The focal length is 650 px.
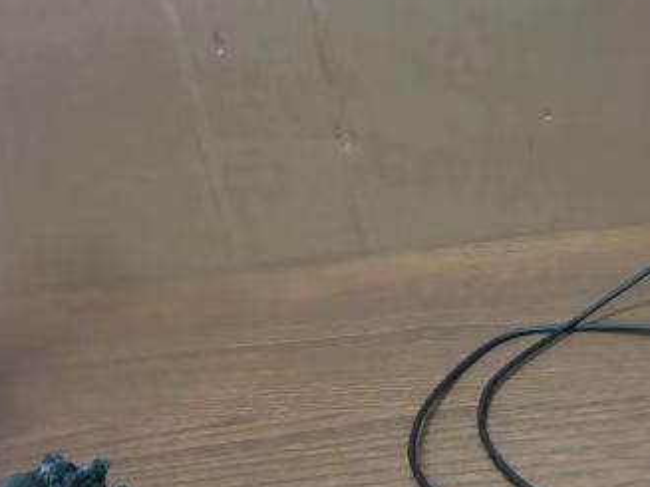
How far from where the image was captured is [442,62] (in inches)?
22.63

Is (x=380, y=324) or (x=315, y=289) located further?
(x=315, y=289)

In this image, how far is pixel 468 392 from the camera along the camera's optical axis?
41.4 cm

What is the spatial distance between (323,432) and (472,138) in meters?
0.313

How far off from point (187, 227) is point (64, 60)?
0.199 m

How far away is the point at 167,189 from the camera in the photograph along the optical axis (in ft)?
2.316

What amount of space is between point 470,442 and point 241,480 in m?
0.140

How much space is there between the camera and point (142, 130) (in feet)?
2.252

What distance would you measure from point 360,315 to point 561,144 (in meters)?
0.241

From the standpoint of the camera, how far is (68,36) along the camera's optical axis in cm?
66.9

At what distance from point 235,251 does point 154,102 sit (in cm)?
17.0

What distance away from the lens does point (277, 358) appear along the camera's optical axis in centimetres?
52.1

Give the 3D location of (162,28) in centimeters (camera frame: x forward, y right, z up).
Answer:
(63.8, -14.9, 20.1)

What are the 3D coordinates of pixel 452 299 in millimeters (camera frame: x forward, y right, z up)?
(532, 107, -47)

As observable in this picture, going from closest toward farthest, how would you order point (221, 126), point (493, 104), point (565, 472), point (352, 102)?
point (565, 472), point (493, 104), point (352, 102), point (221, 126)

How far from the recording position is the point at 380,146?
0.621 meters

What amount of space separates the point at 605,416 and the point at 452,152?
0.313 meters

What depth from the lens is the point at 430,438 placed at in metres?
0.384

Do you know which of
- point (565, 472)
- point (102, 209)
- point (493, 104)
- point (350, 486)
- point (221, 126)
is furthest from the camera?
point (102, 209)

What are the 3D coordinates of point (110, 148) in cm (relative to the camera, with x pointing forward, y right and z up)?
(70.5, -21.7, 9.8)

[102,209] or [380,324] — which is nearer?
[380,324]

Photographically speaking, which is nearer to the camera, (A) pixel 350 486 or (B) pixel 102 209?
(A) pixel 350 486

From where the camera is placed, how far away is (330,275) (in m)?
0.642
